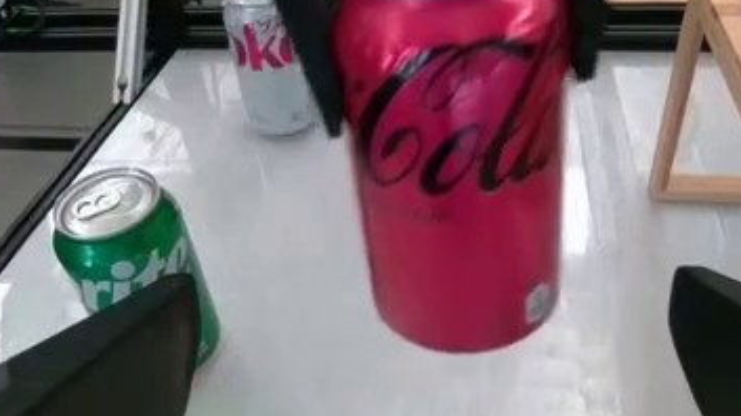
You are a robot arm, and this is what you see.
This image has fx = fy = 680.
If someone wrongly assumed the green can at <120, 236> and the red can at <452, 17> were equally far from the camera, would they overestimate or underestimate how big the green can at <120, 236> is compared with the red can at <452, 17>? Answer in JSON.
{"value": "underestimate"}
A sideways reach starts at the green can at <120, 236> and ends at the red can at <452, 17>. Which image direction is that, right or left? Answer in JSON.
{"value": "right"}
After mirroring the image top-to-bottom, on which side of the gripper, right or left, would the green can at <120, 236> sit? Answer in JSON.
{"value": "left"}
